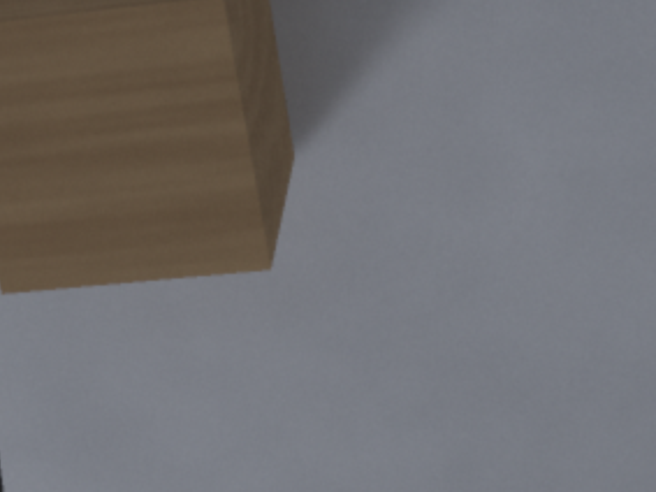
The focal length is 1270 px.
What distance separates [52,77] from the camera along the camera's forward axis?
0.153 m

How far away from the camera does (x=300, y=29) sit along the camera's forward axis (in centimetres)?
18.6

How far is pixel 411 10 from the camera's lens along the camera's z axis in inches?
7.24

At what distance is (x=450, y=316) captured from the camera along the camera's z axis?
20.7 centimetres

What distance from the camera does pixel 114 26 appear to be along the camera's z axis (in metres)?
0.150

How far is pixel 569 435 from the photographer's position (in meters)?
0.217
